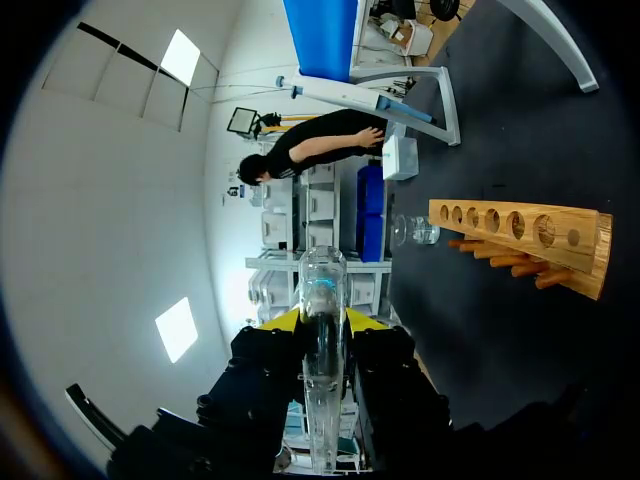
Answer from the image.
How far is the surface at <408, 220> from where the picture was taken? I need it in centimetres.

Roughly 39.3 centimetres.

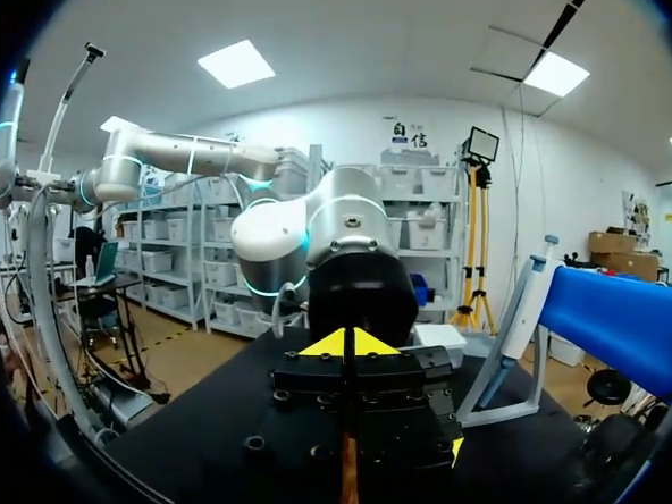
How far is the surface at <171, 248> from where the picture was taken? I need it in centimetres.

Roughly 282.6 centimetres.

